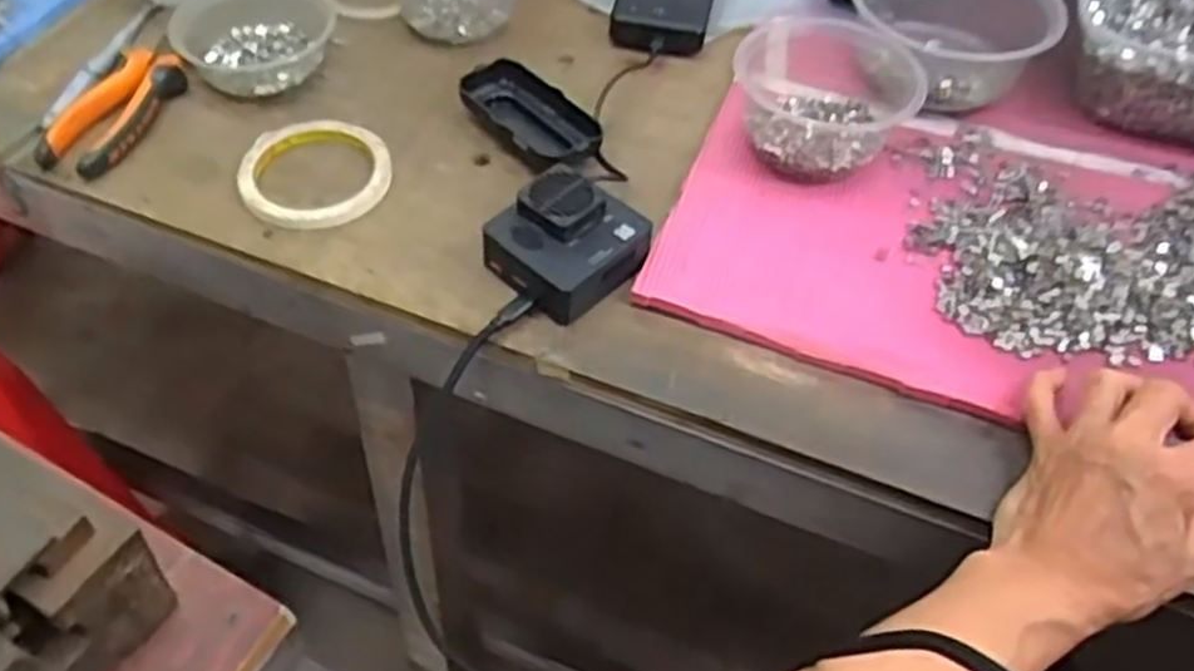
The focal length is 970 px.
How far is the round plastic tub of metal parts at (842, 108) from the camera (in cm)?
64.5
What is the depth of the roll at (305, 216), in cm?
63.7
